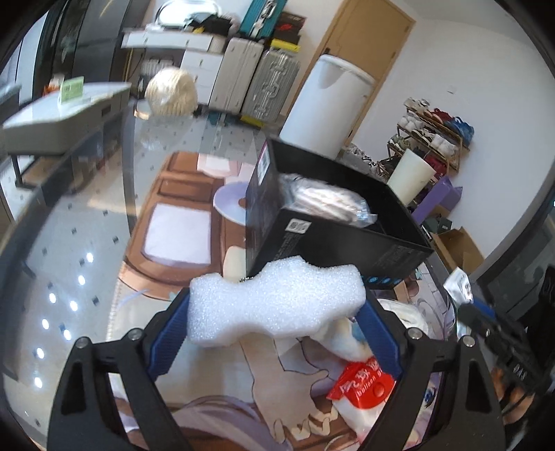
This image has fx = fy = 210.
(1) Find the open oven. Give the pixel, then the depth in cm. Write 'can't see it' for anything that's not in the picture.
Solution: can't see it
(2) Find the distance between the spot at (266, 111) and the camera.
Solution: approx. 169.9 cm
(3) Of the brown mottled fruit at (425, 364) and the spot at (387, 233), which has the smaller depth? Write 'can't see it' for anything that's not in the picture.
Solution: can't see it
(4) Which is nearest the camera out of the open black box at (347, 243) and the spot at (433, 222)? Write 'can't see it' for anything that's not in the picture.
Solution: the open black box at (347, 243)
